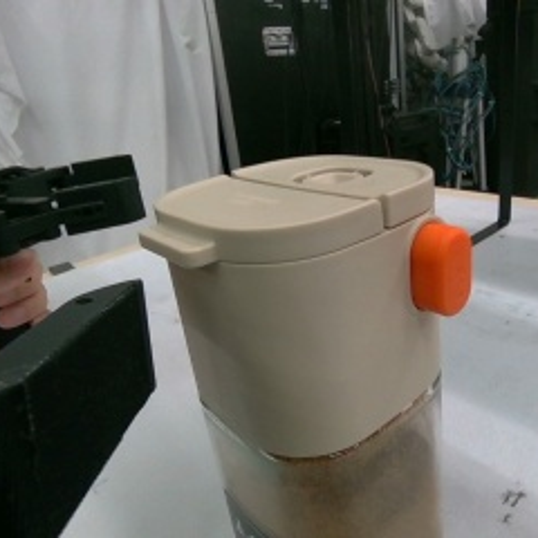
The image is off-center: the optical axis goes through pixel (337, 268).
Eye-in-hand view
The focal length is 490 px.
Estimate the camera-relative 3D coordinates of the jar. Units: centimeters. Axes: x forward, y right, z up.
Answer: [9.7, -0.5, -1.4]
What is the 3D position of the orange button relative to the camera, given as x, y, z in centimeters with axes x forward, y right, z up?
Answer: [10.1, 2.2, 0.0]
